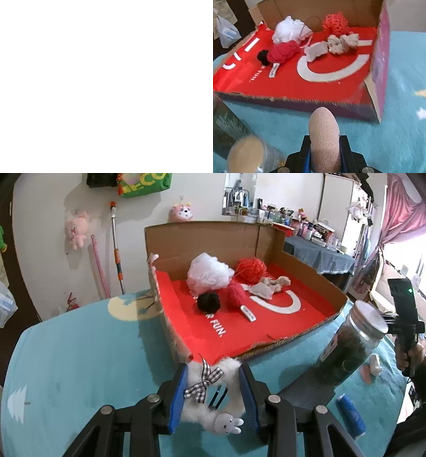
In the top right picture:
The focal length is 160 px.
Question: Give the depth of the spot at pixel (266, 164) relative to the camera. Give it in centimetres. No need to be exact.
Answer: 9 cm

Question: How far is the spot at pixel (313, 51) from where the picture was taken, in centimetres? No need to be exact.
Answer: 31 cm

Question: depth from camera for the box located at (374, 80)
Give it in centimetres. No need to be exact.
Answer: 13 cm

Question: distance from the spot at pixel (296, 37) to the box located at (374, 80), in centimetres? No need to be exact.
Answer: 26 cm

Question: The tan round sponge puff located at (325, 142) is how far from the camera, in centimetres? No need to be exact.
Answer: 10 cm

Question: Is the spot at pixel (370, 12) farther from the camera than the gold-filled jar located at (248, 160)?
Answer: yes

